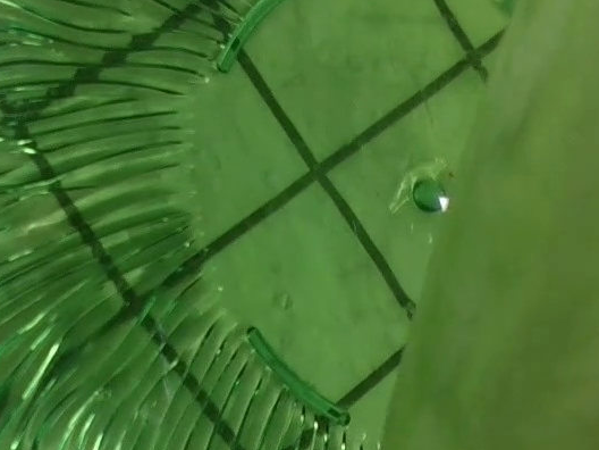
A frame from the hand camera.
[request] Is it the case that the spot at 403,44 lies farther from the camera than the spot at 36,350?
[reply] Yep
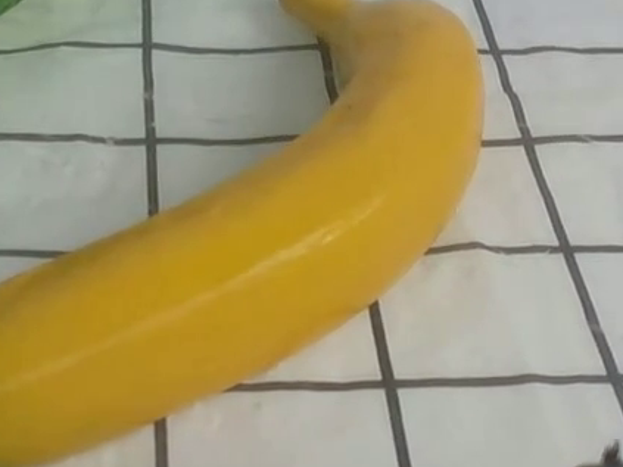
[request] Is it the case that the spot at 69,84 lies farther from the camera than the spot at 11,326?
[reply] Yep
